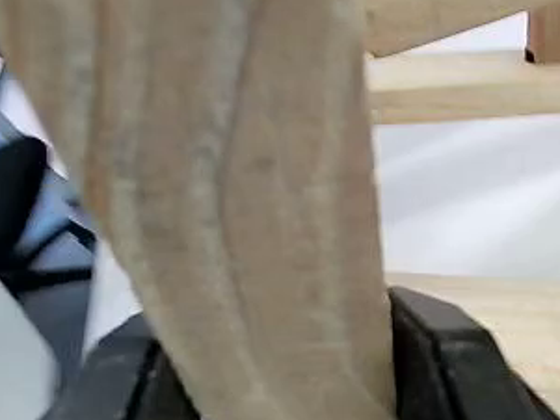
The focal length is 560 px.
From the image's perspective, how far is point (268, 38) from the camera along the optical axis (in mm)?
59

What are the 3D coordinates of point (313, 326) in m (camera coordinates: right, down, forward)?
(0.004, 0.015, 0.073)

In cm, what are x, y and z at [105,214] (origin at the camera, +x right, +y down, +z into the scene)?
(-2.0, 0.1, 6.5)

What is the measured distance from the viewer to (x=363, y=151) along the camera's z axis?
0.064 m

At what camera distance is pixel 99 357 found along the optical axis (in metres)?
0.074

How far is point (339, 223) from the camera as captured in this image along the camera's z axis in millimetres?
67

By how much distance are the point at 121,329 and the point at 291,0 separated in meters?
0.049

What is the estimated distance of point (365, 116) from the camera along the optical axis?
0.205 feet

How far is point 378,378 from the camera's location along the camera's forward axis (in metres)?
0.079

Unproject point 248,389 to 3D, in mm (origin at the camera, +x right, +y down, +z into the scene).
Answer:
(-4, 25, 78)

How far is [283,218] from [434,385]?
0.028 metres

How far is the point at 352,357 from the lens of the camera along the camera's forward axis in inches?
3.02

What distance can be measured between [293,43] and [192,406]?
2.10 inches

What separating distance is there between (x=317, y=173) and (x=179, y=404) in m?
0.038

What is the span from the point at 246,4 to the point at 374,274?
0.115ft

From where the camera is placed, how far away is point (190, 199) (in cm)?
6.5

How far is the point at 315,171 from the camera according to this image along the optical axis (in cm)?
6.4
